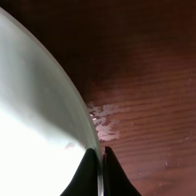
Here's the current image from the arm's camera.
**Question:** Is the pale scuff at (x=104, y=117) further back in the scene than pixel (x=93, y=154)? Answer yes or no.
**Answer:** Yes.

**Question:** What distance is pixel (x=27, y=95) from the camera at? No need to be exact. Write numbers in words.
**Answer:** Eleven centimetres.

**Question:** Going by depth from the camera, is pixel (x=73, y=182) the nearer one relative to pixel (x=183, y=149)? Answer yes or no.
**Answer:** Yes.

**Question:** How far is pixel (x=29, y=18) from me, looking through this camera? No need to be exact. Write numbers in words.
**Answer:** Eleven centimetres.

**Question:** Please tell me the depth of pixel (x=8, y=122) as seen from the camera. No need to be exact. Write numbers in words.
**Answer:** Twelve centimetres.

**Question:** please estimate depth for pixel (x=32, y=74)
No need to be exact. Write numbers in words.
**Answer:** Eleven centimetres.

